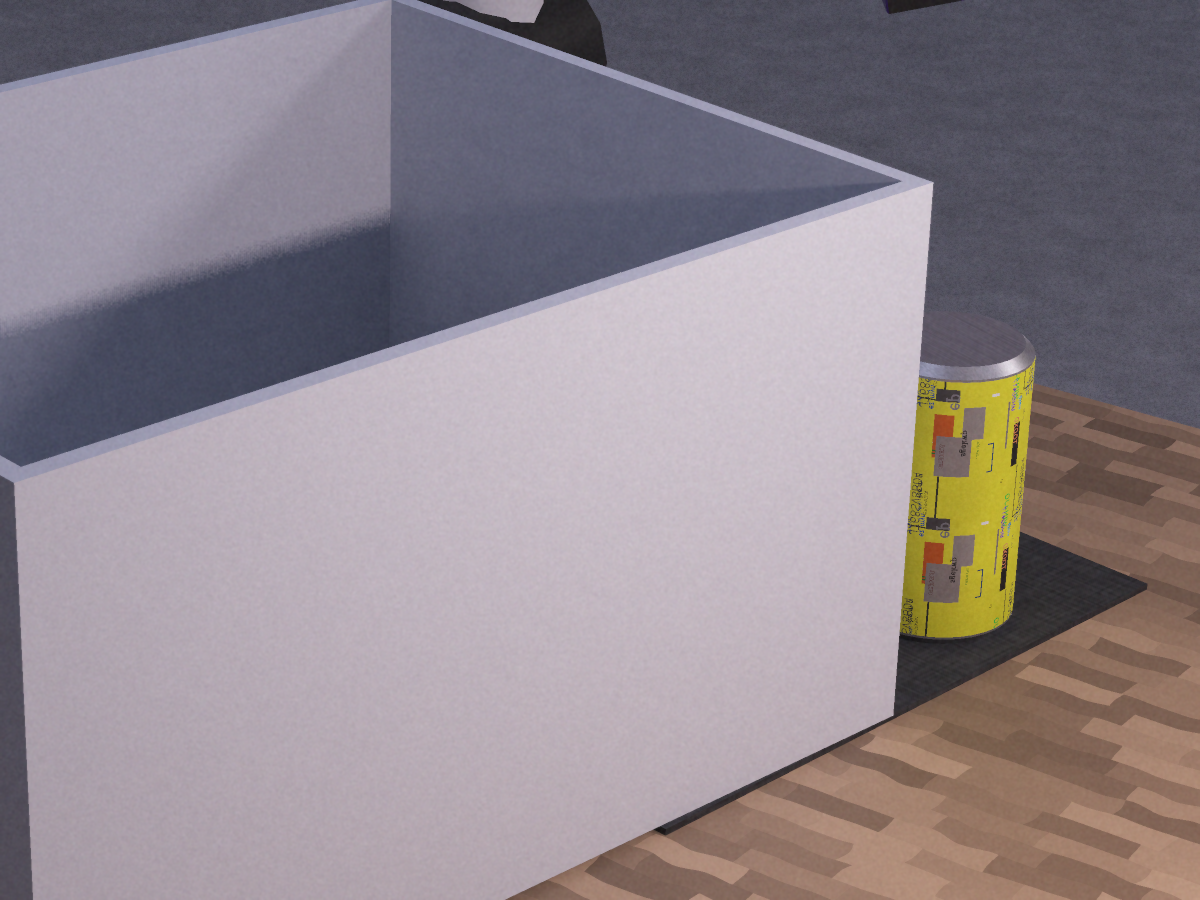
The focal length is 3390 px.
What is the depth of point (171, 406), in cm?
139.9
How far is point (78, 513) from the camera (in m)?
0.992
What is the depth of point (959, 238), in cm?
432.3
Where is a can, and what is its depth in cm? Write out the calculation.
Location: (966, 477)
Endpoints: (956, 642), (981, 315)
Span in the image = √((981 - 956)² + (642 - 315)²) = 328 px
Actual span ≈ 13.2 cm
Depth = focal length · actual span / span in the image = 3390 · 13.2 / 328 = 136.4 cm
